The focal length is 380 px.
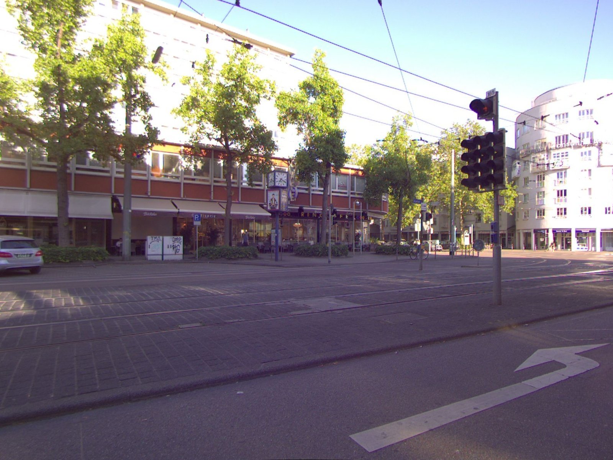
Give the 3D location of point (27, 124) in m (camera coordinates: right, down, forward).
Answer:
(-14.42, -5.25, 19.66)

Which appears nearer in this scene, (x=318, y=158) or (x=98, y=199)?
(x=98, y=199)

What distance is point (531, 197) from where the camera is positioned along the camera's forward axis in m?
62.9

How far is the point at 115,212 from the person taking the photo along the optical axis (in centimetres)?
2702

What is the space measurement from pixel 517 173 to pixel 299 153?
179 ft

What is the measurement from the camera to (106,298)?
8.09 m

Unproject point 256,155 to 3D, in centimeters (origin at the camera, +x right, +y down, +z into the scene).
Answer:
(-406, -589, 3100)

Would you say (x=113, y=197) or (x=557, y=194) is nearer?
(x=113, y=197)

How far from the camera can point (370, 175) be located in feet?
108

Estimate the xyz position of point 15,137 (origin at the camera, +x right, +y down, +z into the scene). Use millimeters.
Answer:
(-17251, -5298, 22550)

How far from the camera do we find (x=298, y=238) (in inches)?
1417

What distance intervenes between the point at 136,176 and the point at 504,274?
2310 centimetres

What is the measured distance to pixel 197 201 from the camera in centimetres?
2784

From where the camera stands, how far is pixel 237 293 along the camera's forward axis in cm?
873

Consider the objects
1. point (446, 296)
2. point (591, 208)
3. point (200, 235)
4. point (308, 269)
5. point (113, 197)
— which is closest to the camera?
point (446, 296)

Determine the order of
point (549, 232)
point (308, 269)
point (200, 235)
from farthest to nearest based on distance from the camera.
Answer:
point (549, 232) → point (200, 235) → point (308, 269)

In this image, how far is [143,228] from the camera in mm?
27994

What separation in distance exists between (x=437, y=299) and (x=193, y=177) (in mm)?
23836

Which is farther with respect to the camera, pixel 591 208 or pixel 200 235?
pixel 591 208

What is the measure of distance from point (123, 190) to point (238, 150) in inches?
408

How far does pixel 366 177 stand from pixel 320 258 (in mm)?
12451

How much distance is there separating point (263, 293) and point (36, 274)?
1132cm

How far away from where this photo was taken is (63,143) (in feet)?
58.4
